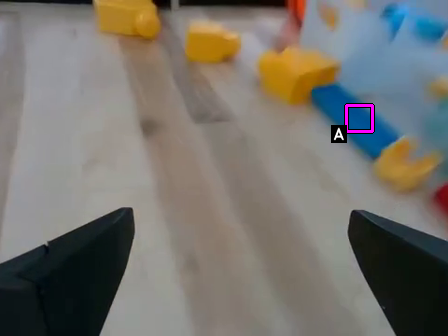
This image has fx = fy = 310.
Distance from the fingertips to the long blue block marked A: 20.6 cm.
